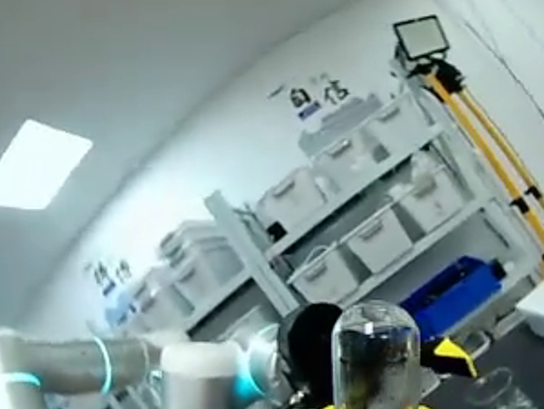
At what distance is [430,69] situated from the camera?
1.657m

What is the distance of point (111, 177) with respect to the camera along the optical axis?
276.7 cm

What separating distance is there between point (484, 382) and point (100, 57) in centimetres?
210.3

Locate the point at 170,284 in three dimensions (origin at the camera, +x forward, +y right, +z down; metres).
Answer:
(2.122, -0.598, 0.428)

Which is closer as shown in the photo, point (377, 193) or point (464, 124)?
point (464, 124)

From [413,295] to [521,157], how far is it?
3.802ft

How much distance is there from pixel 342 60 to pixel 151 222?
1.754m

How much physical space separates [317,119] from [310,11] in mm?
798

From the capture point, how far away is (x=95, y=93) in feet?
6.492

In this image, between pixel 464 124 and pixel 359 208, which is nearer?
pixel 464 124

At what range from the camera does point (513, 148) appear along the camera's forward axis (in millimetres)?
2112

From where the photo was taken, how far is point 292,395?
361 millimetres

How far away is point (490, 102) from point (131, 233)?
2.701 metres

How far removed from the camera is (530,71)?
7.048ft

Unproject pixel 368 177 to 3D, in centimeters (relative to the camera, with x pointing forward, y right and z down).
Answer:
(182.0, 46.0, -13.7)

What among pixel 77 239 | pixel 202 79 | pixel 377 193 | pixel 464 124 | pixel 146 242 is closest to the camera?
pixel 464 124

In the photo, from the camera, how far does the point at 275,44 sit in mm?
2626

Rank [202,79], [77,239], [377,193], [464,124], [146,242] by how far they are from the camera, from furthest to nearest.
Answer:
[77,239] > [146,242] > [202,79] > [377,193] > [464,124]

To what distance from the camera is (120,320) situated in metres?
2.753

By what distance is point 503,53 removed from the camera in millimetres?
2219

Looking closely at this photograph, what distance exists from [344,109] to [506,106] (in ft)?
3.559

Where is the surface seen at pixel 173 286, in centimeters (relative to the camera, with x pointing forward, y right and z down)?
(212.5, -57.7, 43.9)

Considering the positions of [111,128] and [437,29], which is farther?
[111,128]
